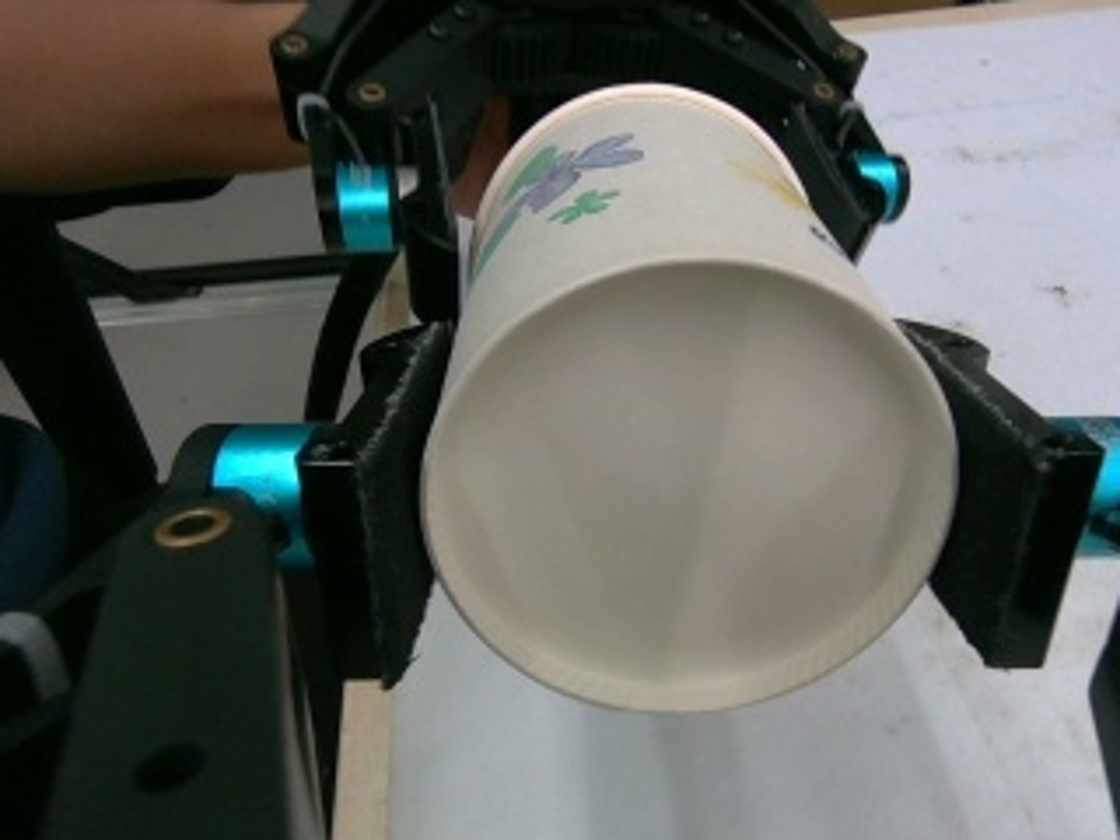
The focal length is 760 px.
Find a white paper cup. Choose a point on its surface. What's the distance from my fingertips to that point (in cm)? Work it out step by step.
Where the fingertips would meet: at (664, 477), depth ~ 11.2 cm
White paper cup: at (691, 488), depth ~ 8.2 cm
Forward = object depth - fingertip depth = 8.2 - 11.2 = -3.0 cm
Right of the fingertips ~ 0.0 cm
Down from the fingertips ~ -0.1 cm
Straight-line distance = sqrt(forward**2 + right**2 + down**2) = sqrt((-3.0)**2 + 0.0**2 + (-0.1)**2) = 3.0 cm
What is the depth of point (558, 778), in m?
0.178
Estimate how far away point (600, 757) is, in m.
0.181
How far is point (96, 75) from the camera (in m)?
0.283
